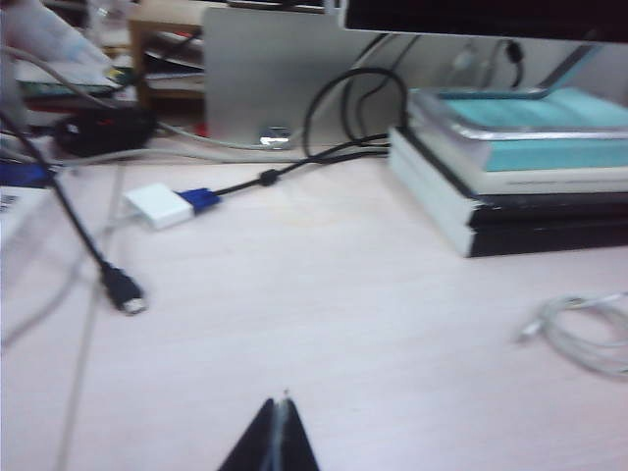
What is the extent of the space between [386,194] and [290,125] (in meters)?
0.172

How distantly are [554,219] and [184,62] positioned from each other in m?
0.476

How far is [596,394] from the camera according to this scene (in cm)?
30.5

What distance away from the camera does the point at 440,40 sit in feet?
1.792

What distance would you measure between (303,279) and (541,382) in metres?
0.191

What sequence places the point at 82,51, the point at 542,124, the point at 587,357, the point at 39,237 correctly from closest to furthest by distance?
1. the point at 587,357
2. the point at 39,237
3. the point at 542,124
4. the point at 82,51

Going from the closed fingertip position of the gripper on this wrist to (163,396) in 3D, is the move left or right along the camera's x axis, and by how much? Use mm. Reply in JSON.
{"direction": "left", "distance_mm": 87}

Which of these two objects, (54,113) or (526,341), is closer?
(526,341)

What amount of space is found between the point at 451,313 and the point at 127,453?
9.73 inches

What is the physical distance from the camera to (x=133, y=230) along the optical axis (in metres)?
0.409

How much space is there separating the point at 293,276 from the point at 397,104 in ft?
1.067

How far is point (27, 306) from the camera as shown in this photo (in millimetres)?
319

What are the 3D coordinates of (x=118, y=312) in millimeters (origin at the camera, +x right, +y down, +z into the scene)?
(-148, 55, 324)

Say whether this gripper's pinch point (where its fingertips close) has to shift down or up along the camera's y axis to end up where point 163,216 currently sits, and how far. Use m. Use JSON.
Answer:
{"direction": "up", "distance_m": 0.057}

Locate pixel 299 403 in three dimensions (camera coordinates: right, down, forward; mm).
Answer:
(-14, 103, 276)

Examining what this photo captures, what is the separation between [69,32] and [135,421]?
1.744ft

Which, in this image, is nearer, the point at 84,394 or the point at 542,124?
the point at 84,394

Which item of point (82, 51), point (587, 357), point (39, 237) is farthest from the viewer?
point (82, 51)

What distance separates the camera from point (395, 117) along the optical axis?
60.3cm

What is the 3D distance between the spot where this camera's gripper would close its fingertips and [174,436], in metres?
0.187

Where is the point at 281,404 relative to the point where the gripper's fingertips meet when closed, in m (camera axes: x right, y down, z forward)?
(-0.016, 0.063, 0.174)

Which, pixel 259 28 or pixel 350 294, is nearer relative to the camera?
pixel 350 294

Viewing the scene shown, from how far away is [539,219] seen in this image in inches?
17.24

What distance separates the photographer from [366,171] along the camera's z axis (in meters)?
0.567

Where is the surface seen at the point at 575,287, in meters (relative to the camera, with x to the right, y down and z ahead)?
(0.230, 0.046, 0.407)

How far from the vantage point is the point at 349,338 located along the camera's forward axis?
326mm

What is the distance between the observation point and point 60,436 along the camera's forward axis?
24.4 centimetres
